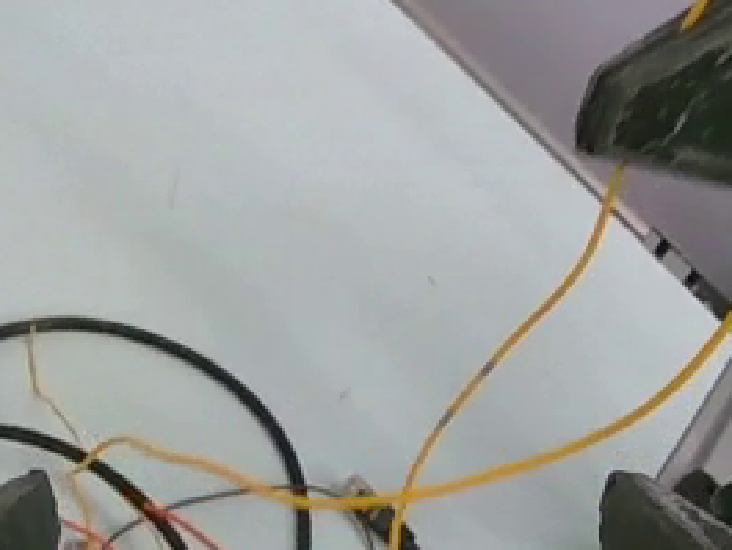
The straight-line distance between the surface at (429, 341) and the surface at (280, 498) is 14.3cm.
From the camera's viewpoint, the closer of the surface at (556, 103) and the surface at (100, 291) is the surface at (100, 291).
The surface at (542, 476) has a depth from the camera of 58.7cm.
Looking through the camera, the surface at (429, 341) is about 60.3cm away.
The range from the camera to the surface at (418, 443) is 56.1cm.
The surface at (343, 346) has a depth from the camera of 57.4cm.
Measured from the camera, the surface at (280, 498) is 50.4cm away.
